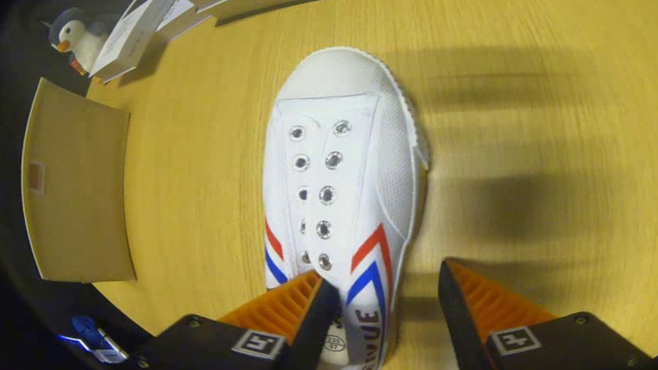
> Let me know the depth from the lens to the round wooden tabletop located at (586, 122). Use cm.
12.3 centimeters.
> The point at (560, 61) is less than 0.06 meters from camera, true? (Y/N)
N.
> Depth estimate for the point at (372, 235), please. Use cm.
12.6 centimeters.
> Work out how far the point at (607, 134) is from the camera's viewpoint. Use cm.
11.5 centimeters.
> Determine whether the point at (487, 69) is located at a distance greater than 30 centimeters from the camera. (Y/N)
N.
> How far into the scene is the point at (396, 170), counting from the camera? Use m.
0.128 meters.
